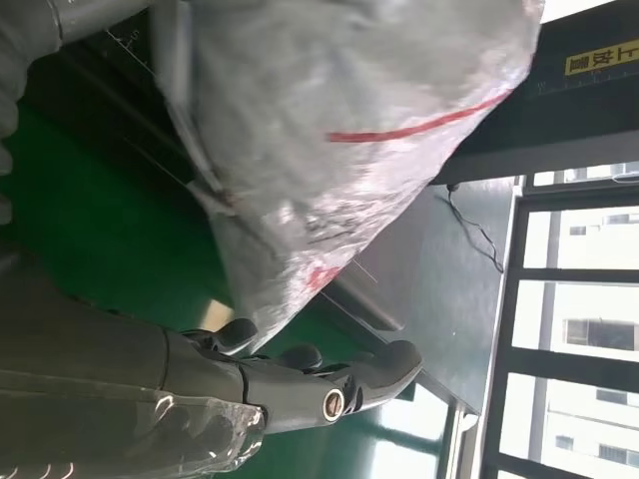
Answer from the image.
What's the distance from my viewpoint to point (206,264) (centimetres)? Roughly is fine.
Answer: Its depth is about 29 centimetres.
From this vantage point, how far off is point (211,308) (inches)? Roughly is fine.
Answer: 12 inches, roughly.
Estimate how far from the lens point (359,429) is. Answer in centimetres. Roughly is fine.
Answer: Point (359,429) sits about 44 centimetres away.
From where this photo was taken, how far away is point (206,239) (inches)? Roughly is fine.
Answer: That's 11 inches.
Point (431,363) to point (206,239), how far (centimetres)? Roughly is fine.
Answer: About 33 centimetres, straight-line.
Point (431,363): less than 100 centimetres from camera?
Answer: yes
